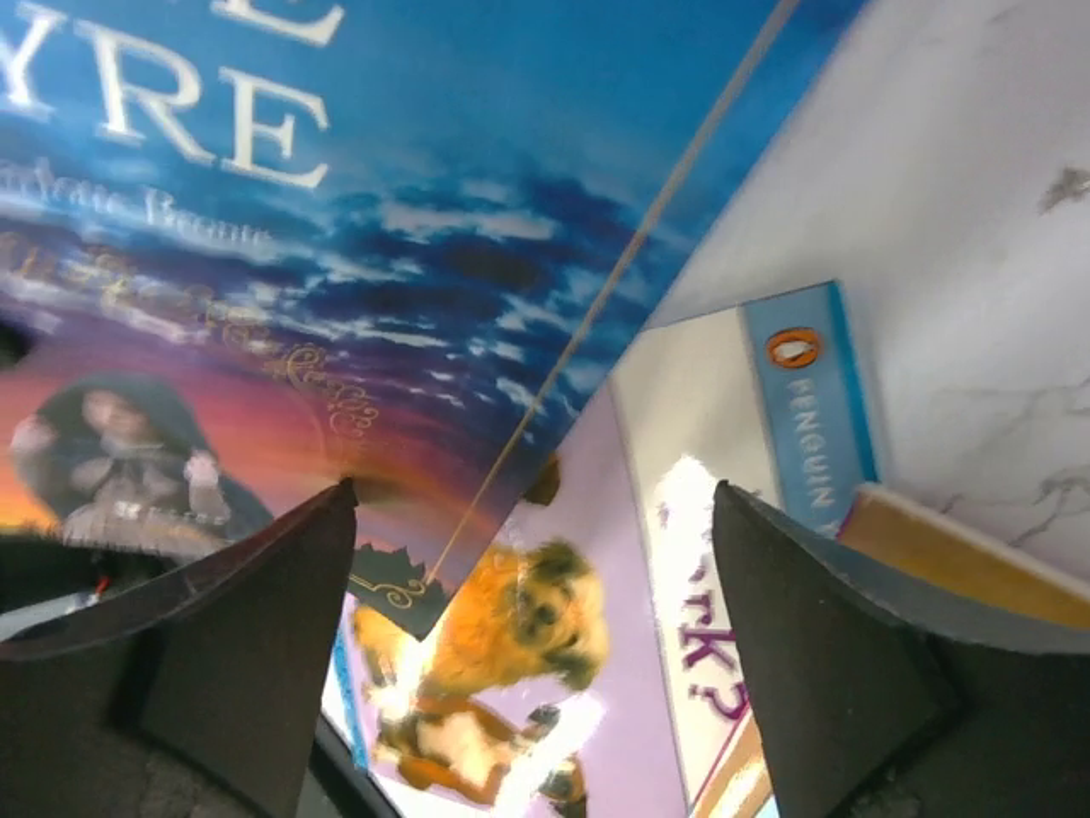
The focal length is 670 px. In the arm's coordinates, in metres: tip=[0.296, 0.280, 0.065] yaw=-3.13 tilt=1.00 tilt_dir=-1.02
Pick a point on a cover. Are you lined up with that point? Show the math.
Cover: at (343, 256)
Spot straight below the gripper: (533, 503)
Error right in the image ≈ 0.009 m, after correcting for the viewing angle (in raw pixels, the point is left of the landing spot)
Error up in the image ≈ 0.047 m
Image right, in the arm's axes = (cos(yaw), sin(yaw)) = (cos(-3.13), sin(-3.13)) = (-1.000, -0.012)
Image up, in the arm's axes = (-sin(yaw), cos(yaw)) = (0.012, -1.000)
Move = error right * image right + error up * image up = 0.009 * (-1.000, -0.012) + 0.047 * (0.012, -1.000) = (-0.008, -0.047) m
New position = tip + move = (0.296, 0.280) + (-0.008, -0.047) = (0.288, 0.233) m
Length of the move = sqrt((-0.008)^2 + (-0.047)^2) = 0.048 m
Lined up (within 0.02 m)? 0.048 >= 0.02, so no
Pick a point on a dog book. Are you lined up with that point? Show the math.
Dog book: at (513, 648)
Spot straight below the gripper: (533, 503)
Error right in the image ≈ -0.050 m
Error up in the image ≈ -0.062 m
Image right, in the arm's axes = (cos(yaw), sin(yaw)) = (cos(-3.13), sin(-3.13)) = (-1.000, -0.012)
Image up, in the arm's axes = (-sin(yaw), cos(yaw)) = (0.012, -1.000)
Move = error right * image right + error up * image up = -0.050 * (-1.000, -0.012) + (-0.062) * (0.012, -1.000) = (0.049, 0.063) m
New position = tip + move = (0.296, 0.280) + (0.049, 0.063) = (0.345, 0.343) m
Length of the move = sqrt(0.049^2 + 0.063^2) = 0.080 m
Lined up (within 0.02 m)? 0.080 >= 0.02, so no
